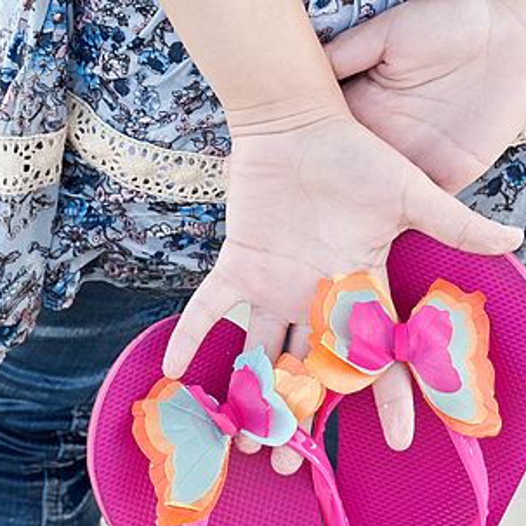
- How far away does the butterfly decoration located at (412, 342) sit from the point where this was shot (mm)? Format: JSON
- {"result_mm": 1026}
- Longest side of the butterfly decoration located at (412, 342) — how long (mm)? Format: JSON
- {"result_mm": 86}
